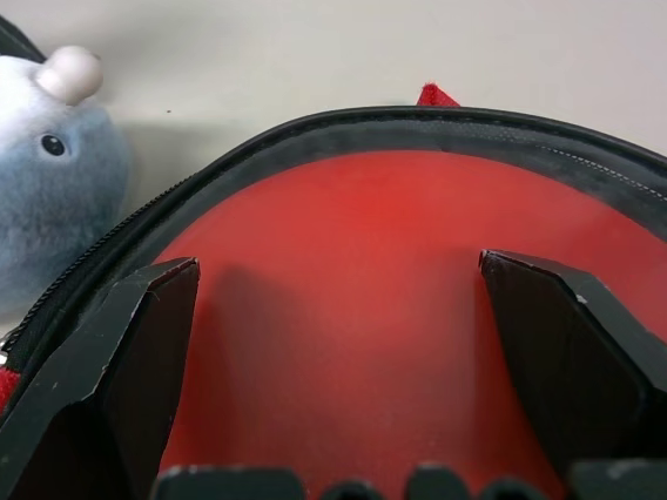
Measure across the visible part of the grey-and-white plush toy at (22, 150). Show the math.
Actual size ≈ 6.6 cm
Opposite edges: (22, 60), (22, 308)
Apparent size = 308 - 60 = 248 px
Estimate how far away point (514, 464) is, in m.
0.081
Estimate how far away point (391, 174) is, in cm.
12.7
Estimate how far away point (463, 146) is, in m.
0.131
